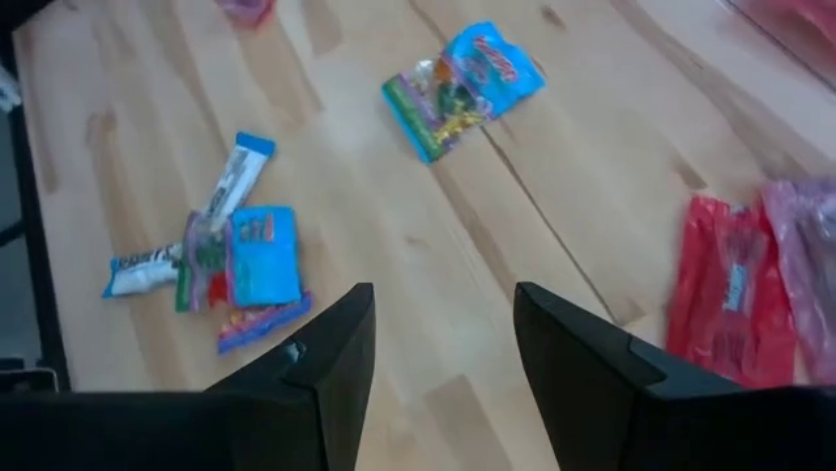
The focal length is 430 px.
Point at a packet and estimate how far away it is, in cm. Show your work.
Position in the image: (463, 87)
Edge pixels: (403, 126), (519, 48)
Size in pixels = √((519 - 403)² + (126 - 48)²) = 140 px
Real size ≈ 9.5 cm
Depth = focal length × real size / size in pixels = 430 × 9.5 / 140 = 29.2 cm
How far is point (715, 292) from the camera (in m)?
0.219
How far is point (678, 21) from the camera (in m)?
0.269
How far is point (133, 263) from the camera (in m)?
0.321
